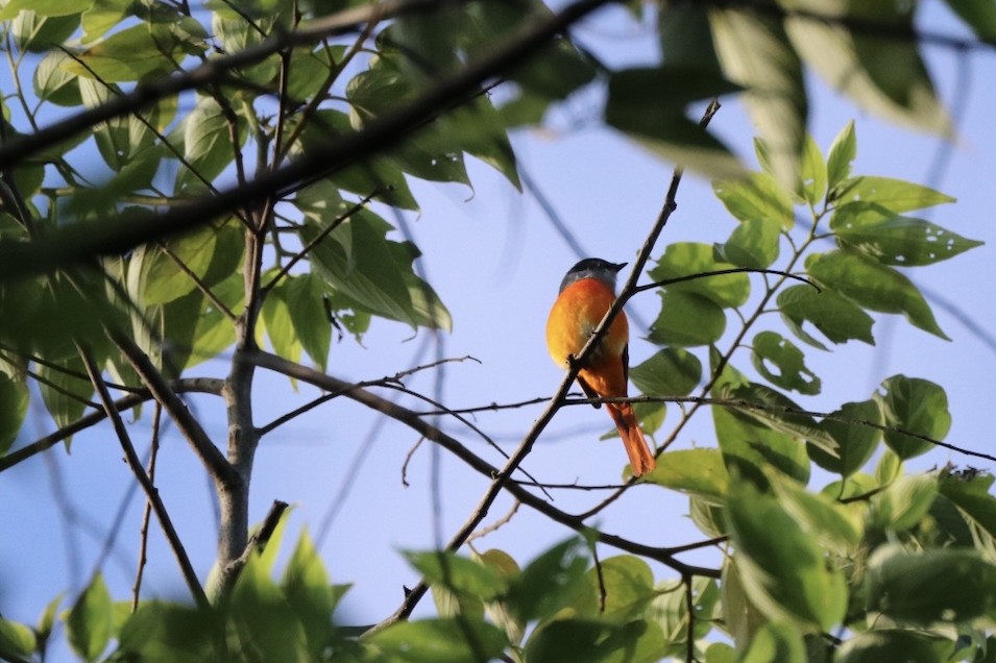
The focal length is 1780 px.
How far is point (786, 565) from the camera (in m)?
1.130
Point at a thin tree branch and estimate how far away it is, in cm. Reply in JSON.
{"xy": [912, 32], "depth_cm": 96.7}
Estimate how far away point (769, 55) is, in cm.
103.4
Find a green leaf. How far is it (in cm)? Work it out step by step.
Position in the image: (766, 83)
Edge pixels: (738, 9), (799, 191)
Apparent size = √((799 − 738)² + (191 − 9)²) = 192 px
Actual size ≈ 11.1 cm
Distance = focal length × actual size / apparent size = 1780 × 11.1 / 192 = 102.9 cm
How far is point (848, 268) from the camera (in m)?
1.523
